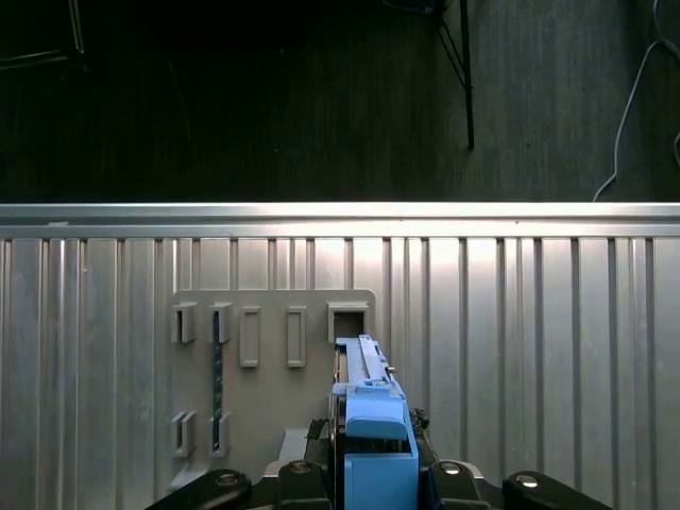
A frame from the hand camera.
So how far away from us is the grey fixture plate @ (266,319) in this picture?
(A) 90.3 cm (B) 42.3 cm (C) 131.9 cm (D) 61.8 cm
B
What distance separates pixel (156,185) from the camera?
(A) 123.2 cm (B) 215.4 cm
A
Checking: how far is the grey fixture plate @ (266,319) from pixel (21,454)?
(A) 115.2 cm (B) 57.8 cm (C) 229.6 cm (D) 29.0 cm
D
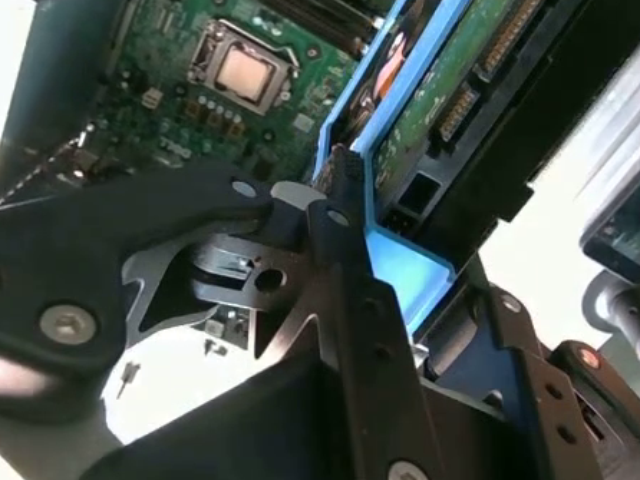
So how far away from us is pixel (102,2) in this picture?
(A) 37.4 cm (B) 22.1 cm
A
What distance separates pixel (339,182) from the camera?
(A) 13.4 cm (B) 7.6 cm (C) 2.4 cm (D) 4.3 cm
A
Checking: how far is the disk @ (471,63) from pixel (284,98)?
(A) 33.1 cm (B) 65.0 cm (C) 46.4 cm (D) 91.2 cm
A
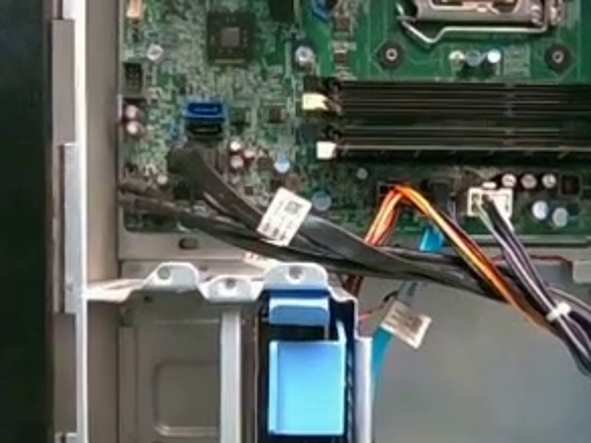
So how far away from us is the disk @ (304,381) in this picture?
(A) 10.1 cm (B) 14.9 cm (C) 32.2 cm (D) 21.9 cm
D
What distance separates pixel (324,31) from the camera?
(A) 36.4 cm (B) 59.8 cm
A
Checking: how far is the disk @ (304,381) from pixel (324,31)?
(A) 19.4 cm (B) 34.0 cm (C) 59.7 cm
A
